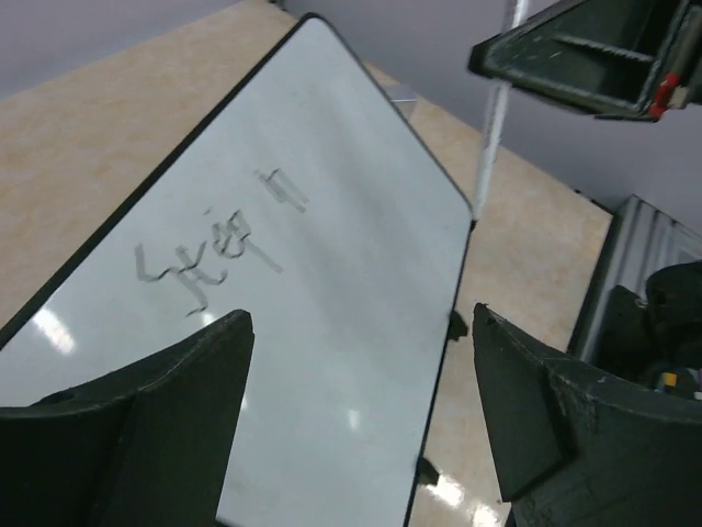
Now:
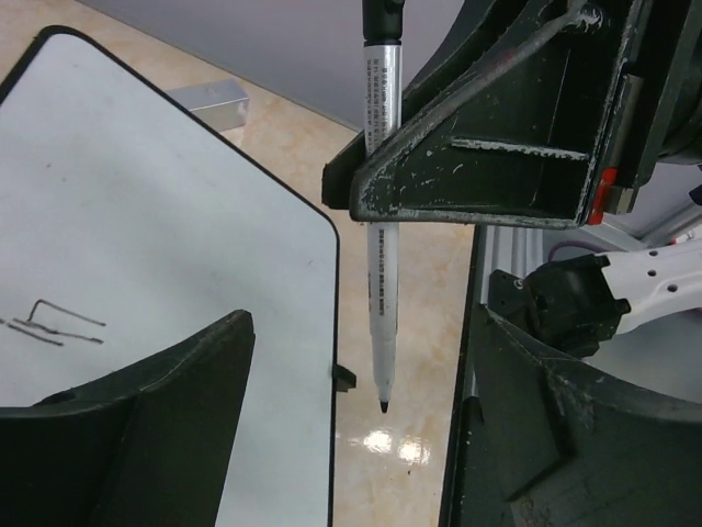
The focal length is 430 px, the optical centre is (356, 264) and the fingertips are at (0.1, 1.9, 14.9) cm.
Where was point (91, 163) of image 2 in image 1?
[317, 100]
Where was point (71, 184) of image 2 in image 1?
[303, 109]
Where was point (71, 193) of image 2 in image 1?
[302, 114]
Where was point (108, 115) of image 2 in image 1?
[332, 75]
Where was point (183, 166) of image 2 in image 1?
[370, 122]
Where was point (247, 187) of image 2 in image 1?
[410, 153]
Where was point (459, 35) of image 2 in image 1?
out of view
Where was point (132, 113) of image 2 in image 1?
[345, 77]
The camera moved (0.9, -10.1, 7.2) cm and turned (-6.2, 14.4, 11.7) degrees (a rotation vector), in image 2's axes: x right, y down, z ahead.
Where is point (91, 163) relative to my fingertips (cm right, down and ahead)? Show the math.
Match in image 1: (317, 100)
Lens distortion: small
Corrected for the turn = (317, 100) rotated by (6.2, -14.4, -11.7) degrees = (156, 55)
Parallax in y = 55 - 163 = -108 px
Pixels from centre = 55 - 264 = -209 px
Depth = (focal length × move down - pixels from centre × move ahead) / parallax = (430 × (-10.1) - (-209) × 7.2) / (-108) = (-4343 - (-1504.8)) / (-108) = -2838.2 / (-108) = 26.3 cm
Right of the camera ≈ -16.4 cm
Down from the camera ≈ -6.3 cm
From the fingertips = (right, down, depth) - fingertips = (-16.4, -6.3, 26.3) - (0.1, 1.9, 14.9) = (-16.5, -8.2, 11.4) cm
Between the fingers? no
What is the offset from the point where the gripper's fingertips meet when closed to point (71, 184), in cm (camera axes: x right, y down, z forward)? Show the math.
Match in image 1: (303, 109)
Lens distortion: small
Corrected for the turn = (303, 109) rotated by (6.2, -14.4, -11.7) degrees = (142, 67)
Parallax in y = 67 - 184 = -117 px
Pixels from centre = 67 - 264 = -197 px
Depth = (focal length × move down - pixels from centre × move ahead) / parallax = (430 × (-10.1) - (-197) × 7.2) / (-117) = (-4343 - (-1418.4)) / (-117) = -2924.6 / (-117) = 25.0 cm
Right of the camera ≈ -16.8 cm
Down from the camera ≈ -4.7 cm
From the fingertips = (right, down, depth) - fingertips = (-16.8, -4.7, 25.0) - (0.1, 1.9, 14.9) = (-16.9, -6.6, 10.1) cm
Between the fingers? no
